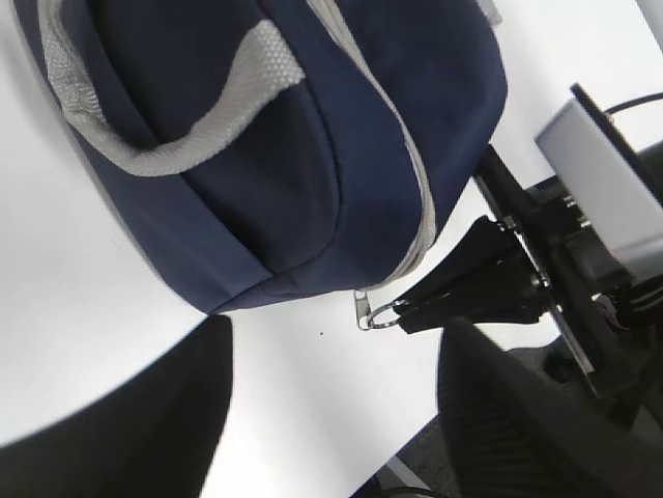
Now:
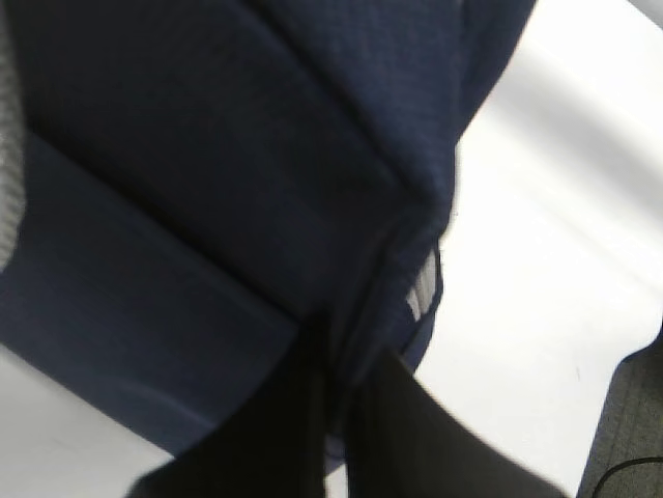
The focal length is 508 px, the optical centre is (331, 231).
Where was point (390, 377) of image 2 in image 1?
on the gripper
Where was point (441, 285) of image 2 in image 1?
[409, 248]
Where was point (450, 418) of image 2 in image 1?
on the gripper
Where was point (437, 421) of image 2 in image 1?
on the gripper
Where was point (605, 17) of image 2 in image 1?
[649, 86]
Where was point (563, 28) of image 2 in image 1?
[605, 84]
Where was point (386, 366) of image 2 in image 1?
on the gripper
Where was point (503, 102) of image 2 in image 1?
[522, 129]
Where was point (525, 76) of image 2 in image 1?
[551, 114]
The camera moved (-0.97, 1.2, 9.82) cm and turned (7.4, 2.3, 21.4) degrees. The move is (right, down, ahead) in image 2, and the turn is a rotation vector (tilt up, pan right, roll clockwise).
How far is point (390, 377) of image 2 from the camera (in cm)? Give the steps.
Match in image 1: it moves with the camera, so can't triangulate
Estimated depth ≈ 8.9 cm
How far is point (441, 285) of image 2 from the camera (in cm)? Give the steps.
Match in image 1: (409, 248)
Lens distortion: small
With the camera's turn undone = (409, 248) rotated by (-7.4, -2.3, -21.4) degrees = (402, 286)
Shift in x = 402 - 441 = -39 px
Pixels from centre = 402 - 331 = 71 px
Depth = (focal length × move right - pixels from centre × move ahead) / shift = (508 × (-0.97) - 71 × 9.82) / (-39) = (-492.76 - 697.22) / (-39) = -1189.98 / (-39) = 30.5 cm
